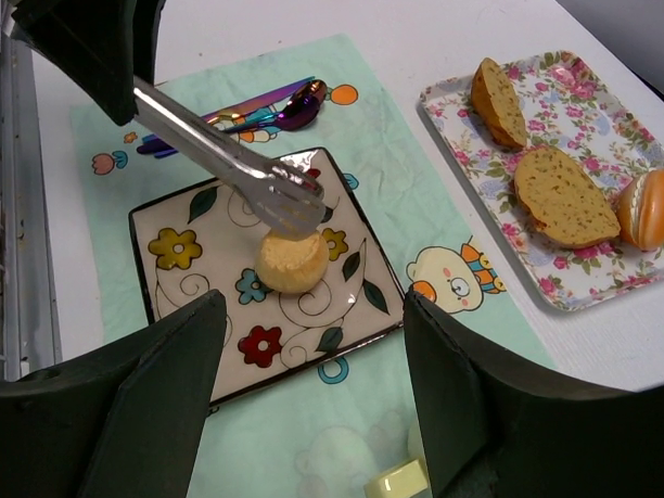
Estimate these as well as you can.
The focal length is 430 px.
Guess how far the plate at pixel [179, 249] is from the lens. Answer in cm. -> approximately 40.3 centimetres
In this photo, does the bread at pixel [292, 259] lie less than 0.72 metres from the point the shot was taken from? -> yes
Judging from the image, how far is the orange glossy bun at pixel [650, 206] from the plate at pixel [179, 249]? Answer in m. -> approximately 0.431 metres
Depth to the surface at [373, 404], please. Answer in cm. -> approximately 34.4 centimetres
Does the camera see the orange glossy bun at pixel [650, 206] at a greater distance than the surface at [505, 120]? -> no
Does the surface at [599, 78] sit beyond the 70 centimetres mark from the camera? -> no
